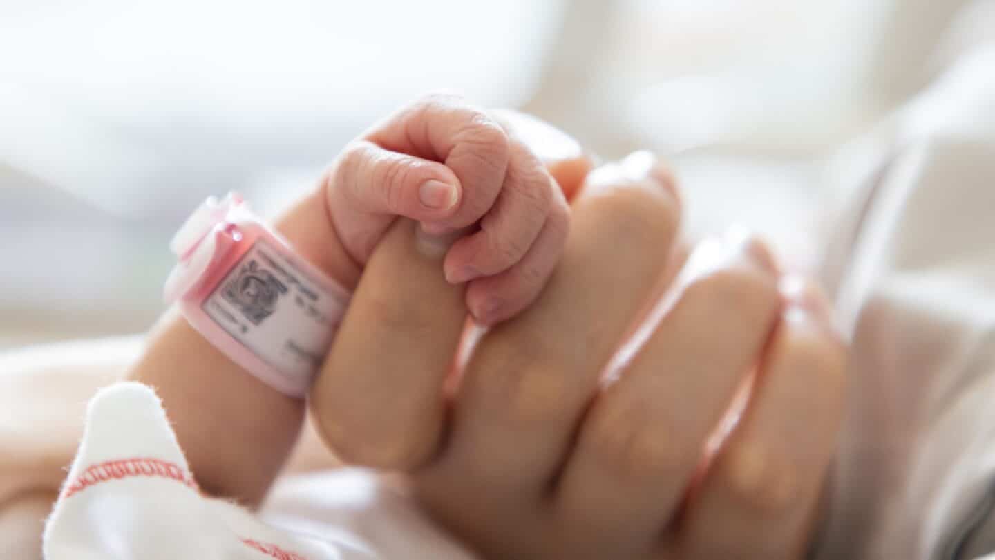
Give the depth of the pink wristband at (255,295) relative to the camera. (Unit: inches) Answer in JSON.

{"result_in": 10.5}

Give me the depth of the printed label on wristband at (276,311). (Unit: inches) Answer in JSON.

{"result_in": 10.6}

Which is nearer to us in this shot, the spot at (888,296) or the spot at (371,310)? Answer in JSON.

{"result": "spot at (371,310)"}

